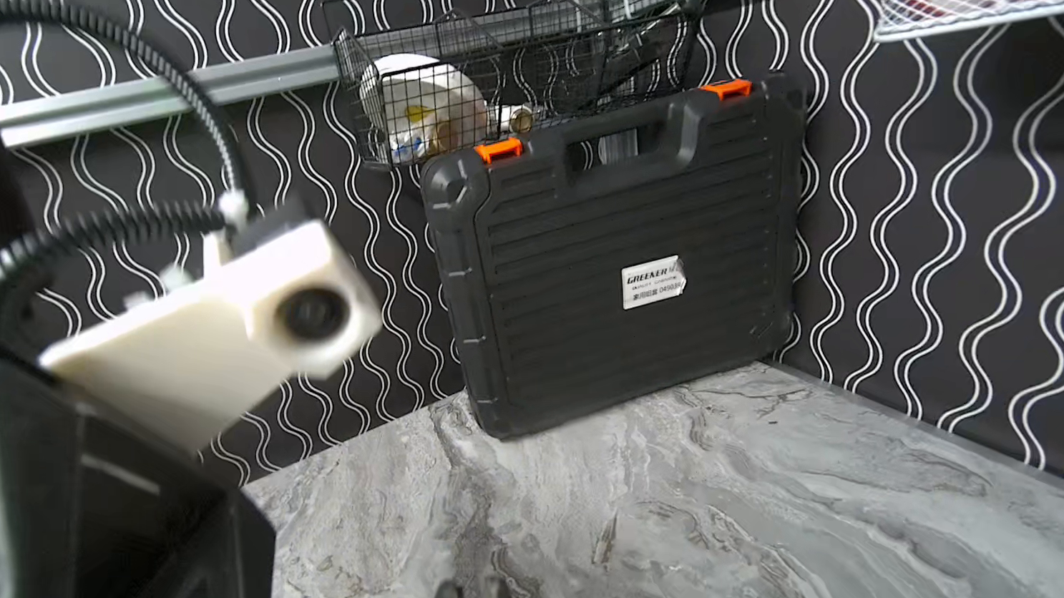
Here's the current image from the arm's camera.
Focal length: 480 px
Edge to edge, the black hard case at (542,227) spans 36.4 centimeters.
